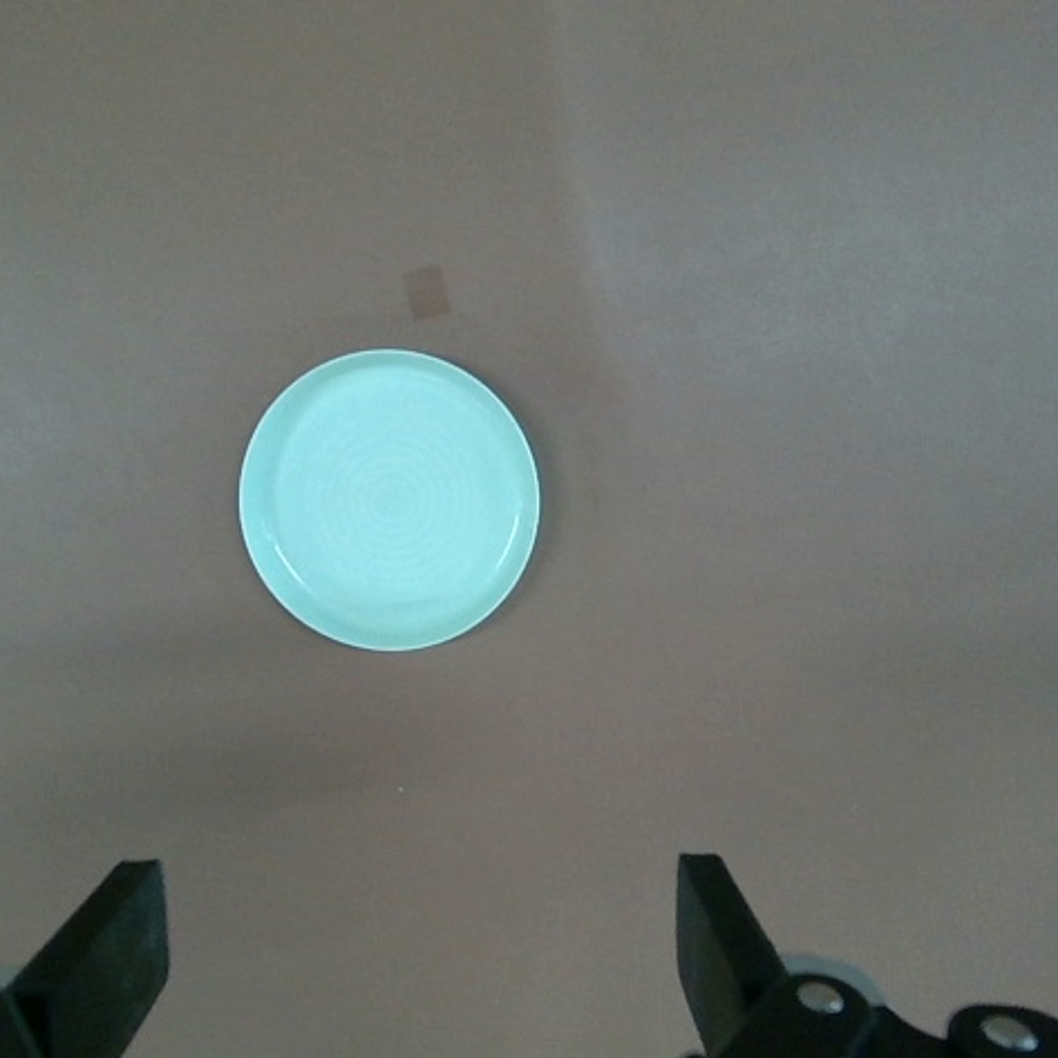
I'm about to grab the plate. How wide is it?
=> I'd estimate 18.7 centimetres.
